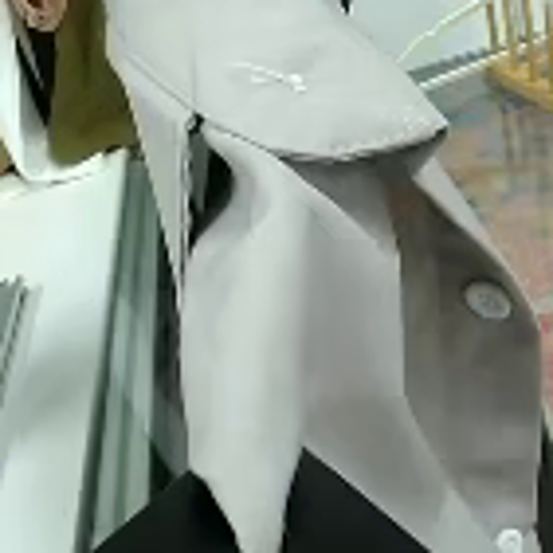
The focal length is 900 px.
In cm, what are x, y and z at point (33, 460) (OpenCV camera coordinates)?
(-17.5, 13.2, 63.5)

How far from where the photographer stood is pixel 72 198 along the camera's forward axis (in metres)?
1.04

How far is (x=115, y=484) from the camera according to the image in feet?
1.98

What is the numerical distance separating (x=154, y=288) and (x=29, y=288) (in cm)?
14.2

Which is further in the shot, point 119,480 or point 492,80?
point 492,80

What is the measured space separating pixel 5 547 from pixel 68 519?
42 mm

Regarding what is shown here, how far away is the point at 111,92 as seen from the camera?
1093 mm

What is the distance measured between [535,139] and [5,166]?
2.170ft

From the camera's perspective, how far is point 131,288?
833 mm

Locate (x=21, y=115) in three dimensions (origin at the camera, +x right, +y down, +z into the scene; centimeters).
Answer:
(-30.6, -19.3, 109.5)

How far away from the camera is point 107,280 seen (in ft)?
2.77

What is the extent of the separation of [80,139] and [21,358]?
42.1cm

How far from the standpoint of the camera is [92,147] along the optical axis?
1.12 meters

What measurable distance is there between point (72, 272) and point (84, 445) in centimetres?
27.3

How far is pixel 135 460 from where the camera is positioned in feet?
2.04

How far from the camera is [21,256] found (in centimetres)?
93.8

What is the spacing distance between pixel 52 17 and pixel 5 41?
0.09 metres

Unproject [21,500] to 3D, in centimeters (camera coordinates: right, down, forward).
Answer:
(-17.3, 15.1, 59.7)

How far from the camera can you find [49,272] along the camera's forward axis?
890 millimetres
